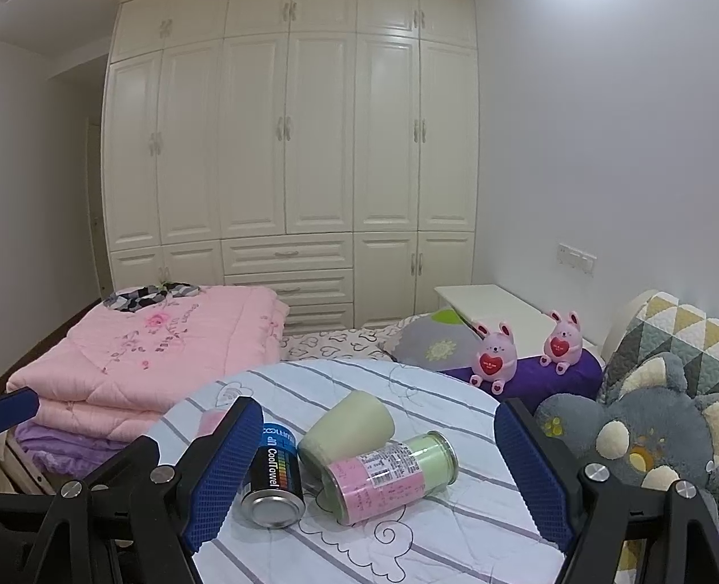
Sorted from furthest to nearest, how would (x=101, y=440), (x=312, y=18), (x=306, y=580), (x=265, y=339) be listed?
(x=312, y=18)
(x=265, y=339)
(x=101, y=440)
(x=306, y=580)

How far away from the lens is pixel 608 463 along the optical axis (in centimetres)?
54.6

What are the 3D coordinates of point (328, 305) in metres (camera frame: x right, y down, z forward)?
(-0.181, 0.076, 2.064)

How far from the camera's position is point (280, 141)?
1.761 m

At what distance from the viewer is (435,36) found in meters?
1.678

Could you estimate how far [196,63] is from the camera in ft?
5.009

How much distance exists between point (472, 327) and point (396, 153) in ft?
3.571

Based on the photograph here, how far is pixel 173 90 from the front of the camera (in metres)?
1.552

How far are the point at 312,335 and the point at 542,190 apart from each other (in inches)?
49.61

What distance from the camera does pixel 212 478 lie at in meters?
0.074

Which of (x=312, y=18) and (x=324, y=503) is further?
(x=312, y=18)

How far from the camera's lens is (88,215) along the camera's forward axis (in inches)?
105.30

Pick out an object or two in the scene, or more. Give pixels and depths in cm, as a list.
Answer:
- jar [389,476]: 29.0 cm
- grey plush [646,439]: 49.3 cm

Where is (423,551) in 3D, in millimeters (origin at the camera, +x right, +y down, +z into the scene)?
(56, 236, 254)

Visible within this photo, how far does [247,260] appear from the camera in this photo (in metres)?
1.913

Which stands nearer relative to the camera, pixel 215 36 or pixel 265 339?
pixel 265 339

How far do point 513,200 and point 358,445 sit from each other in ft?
5.334

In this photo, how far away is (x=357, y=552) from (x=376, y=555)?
0.017 m
